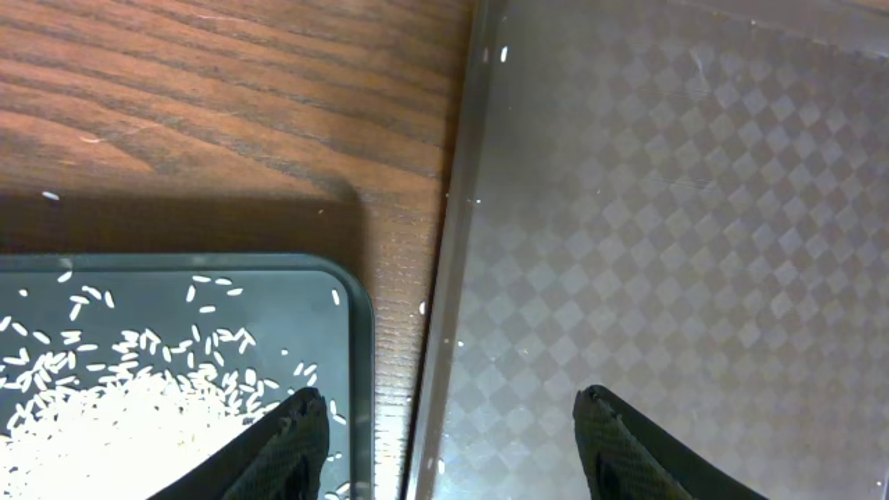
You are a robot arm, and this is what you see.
Can you confirm the black tray @ (285, 310) lies to the right of the end effector? Reply YES or NO. NO
what's the forward distance to the black tray @ (285, 310) from the fingertips along the gripper's axis
Report lengths in millimeters. Leave out the unit. 95
